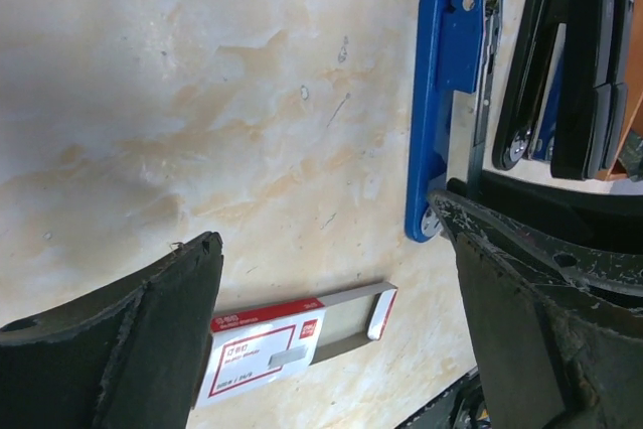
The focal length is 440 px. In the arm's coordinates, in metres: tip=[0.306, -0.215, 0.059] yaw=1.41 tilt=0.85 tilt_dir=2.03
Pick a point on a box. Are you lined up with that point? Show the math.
Box: at (276, 338)
Spot straight below the gripper: (260, 199)
Offset right in the picture: about -0.002 m
Offset up in the picture: about -0.068 m
Picture right, in the arm's axes = (cos(yaw), sin(yaw)) = (cos(1.41), sin(1.41)) = (0.160, 0.987)
Picture up, in the arm's axes = (-sin(yaw), cos(yaw)) = (-0.987, 0.160)
Move = offset right * picture right + offset up * picture up = -0.002 * (0.160, 0.987) + (-0.068) * (-0.987, 0.160) = (0.067, -0.013) m
Target = tip + move = (0.306, -0.215) + (0.067, -0.013) = (0.373, -0.228) m
Length of the move = sqrt(0.067^2 + (-0.013)^2) = 0.068 m
Lined up (within 0.02 m)? 0.068 >= 0.02, so no
